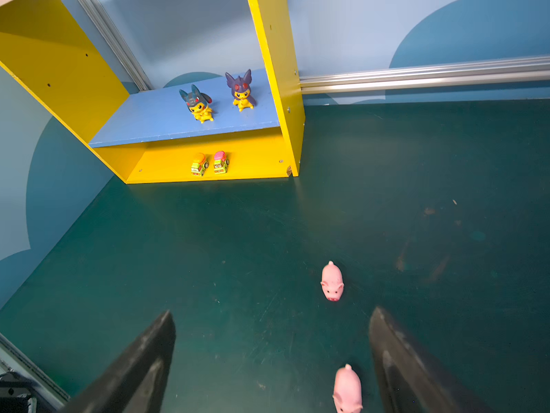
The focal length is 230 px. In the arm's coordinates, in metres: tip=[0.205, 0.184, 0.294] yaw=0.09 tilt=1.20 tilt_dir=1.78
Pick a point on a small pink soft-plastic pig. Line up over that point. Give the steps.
Small pink soft-plastic pig: at (348, 399)
Going straight down, the gripper lands at: (325, 384)
Gap right in the picture ~ 0.026 m
Gap up in the picture ~ -0.014 m
Picture right, in the arm's axes = (cos(yaw), sin(yaw)) = (cos(0.09), sin(0.09)) = (0.996, 0.090)
Picture up, in the arm's axes = (-sin(yaw), cos(yaw)) = (-0.090, 0.996)
Move = gap right * picture right + gap up * picture up = 0.026 * (0.996, 0.090) + (-0.014) * (-0.090, 0.996) = (0.027, -0.012) m
New position = tip + move = (0.205, 0.184) + (0.027, -0.012) = (0.232, 0.172) m
Length of the move = sqrt(0.027**2 + (-0.012)**2) = 0.030 m
Lined up already (within 0.02 m)? 0.030 >= 0.02, so no
